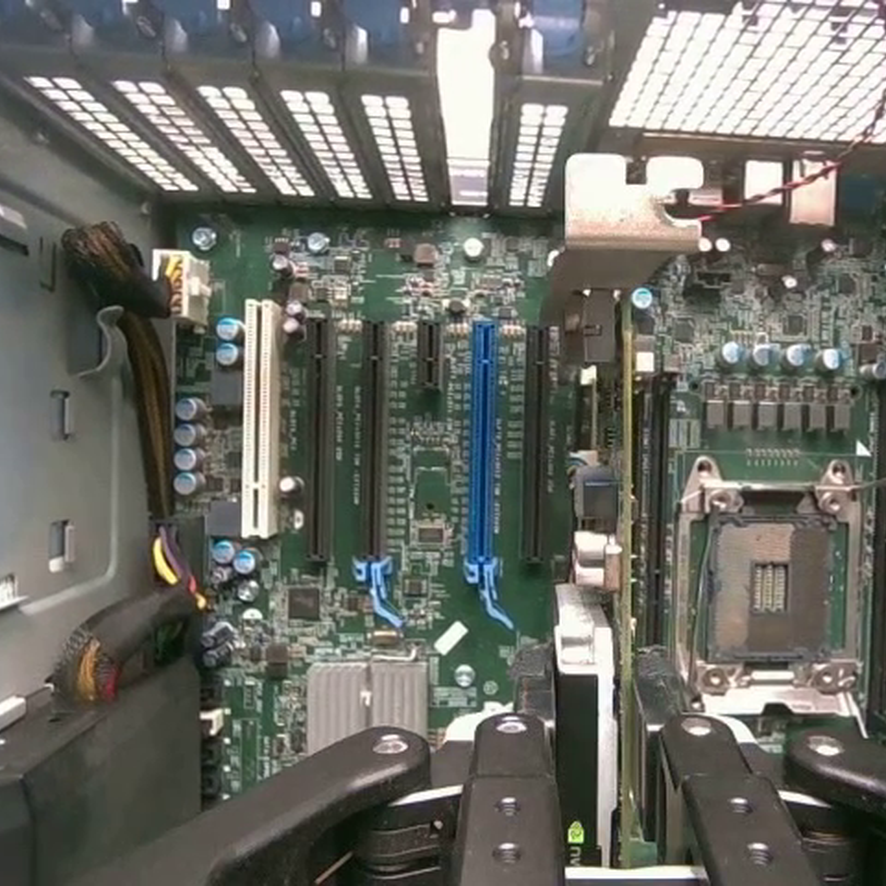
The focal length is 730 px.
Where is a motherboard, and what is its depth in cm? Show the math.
Pixel: (399, 456)
Opposite edges: (179, 505), (872, 505)
Size in the image = 872 - 179 = 693 px
Actual size: about 27.1 cm
Distance = focal length * actual size / size in the image = 730 * 27.1 / 693 = 28.5 cm
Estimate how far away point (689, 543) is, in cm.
28.8
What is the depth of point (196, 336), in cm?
27.0
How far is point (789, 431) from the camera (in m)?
0.292
